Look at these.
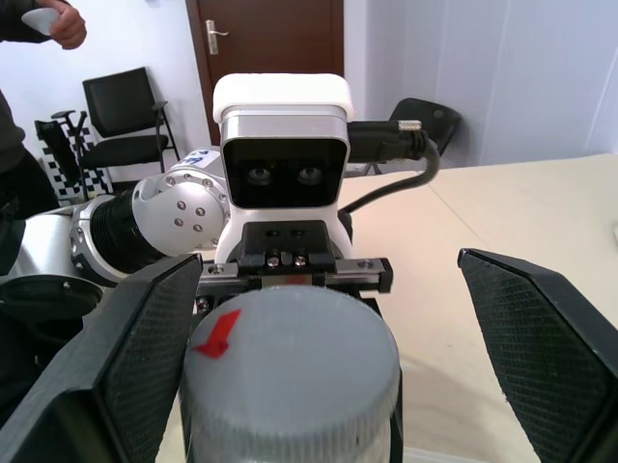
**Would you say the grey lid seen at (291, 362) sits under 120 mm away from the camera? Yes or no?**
yes

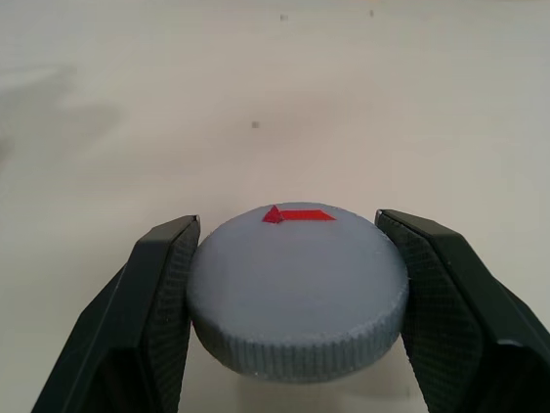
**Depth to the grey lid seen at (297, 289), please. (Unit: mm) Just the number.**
74

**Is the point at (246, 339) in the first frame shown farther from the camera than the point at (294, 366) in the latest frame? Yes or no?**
yes

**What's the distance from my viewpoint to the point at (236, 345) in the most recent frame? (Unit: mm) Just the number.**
67

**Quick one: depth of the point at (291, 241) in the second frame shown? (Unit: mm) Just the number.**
86

